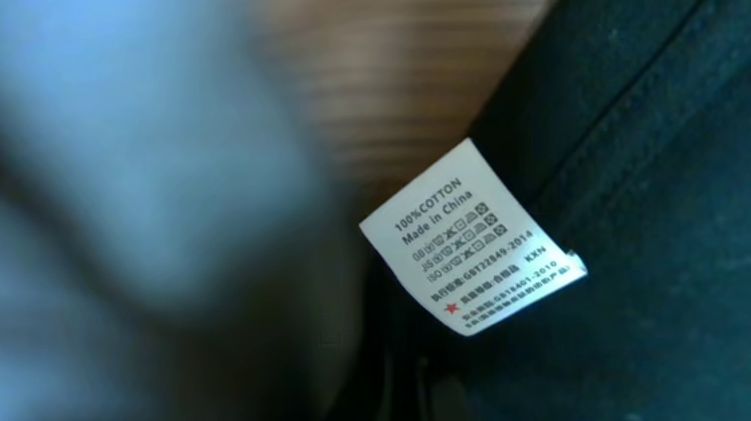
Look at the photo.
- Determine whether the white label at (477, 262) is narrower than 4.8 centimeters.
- Yes
